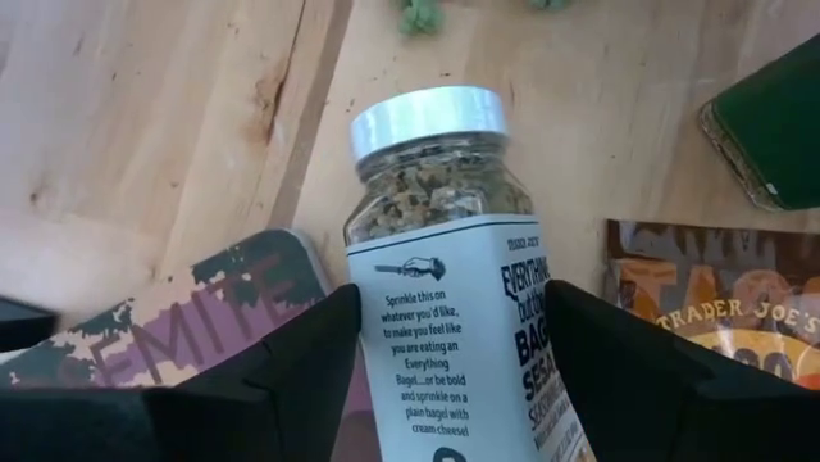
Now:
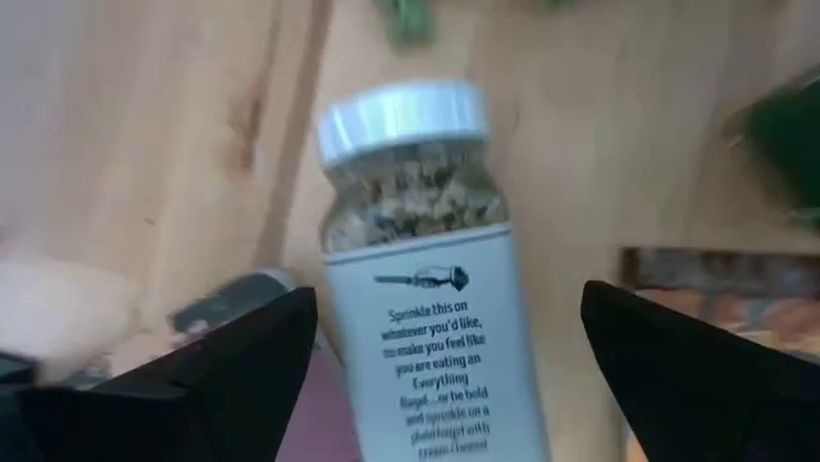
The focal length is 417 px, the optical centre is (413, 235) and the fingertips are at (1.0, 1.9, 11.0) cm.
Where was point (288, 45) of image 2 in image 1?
[311, 28]
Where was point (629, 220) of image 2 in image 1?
[612, 194]
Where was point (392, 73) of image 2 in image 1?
[402, 61]
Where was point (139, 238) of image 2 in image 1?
[162, 200]
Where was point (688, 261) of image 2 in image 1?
[664, 233]
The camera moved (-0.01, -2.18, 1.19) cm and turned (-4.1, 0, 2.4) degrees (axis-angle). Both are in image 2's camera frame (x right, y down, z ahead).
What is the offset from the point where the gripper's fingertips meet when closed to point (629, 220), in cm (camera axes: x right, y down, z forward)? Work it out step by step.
In image 1: (612, 194)
Lens distortion: small
Corrected for the turn = (612, 194) rotated by (4.1, 0, -2.4) degrees = (612, 155)
Shift in y = 155 - 220 = -65 px
Pixels from centre = 155 - 235 = -80 px
Depth = (focal length * move down - pixels from centre * move ahead) / shift = (417 * (-2.18) - (-80) * 1.19) / (-65) = (-909.06 - (-95.2)) / (-65) = -813.86 / (-65) = 12.5 cm
Right of the camera = (x - centre x) * depth / focal length = (629 - 413) * 12.5 / 417 = 6.5 cm
Down from the camera = (y - centre y) * depth / focal length = (220 - 235) * 12.5 / 417 = -0.4 cm
From the fingertips = (right, down, depth) - fingertips = (6.5, -0.4, 12.5) - (1.0, 1.9, 11.0) = (5.5, -2.3, 1.5) cm
Between the fingers? no
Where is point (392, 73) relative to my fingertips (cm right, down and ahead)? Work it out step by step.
In image 1: (402, 61)
Lens distortion: small
Corrected for the turn = (402, 61) rotated by (4.1, 0, -2.4) degrees = (393, 25)
Shift in y = 25 - 73 = -48 px
Pixels from centre = 25 - 235 = -210 px
Depth = (focal length * move down - pixels from centre * move ahead) / shift = (417 * (-2.18) - (-210) * 1.19) / (-48) = (-909.06 - (-249.9)) / (-48) = -659.16 / (-48) = 13.7 cm
Right of the camera = (x - centre x) * depth / focal length = (392 - 413) * 13.7 / 417 = -0.7 cm
Down from the camera = (y - centre y) * depth / focal length = (73 - 235) * 13.7 / 417 = -5.3 cm
From the fingertips = (right, down, depth) - fingertips = (-0.7, -5.3, 13.7) - (1.0, 1.9, 11.0) = (-1.7, -7.2, 2.7) cm
Between the fingers? no
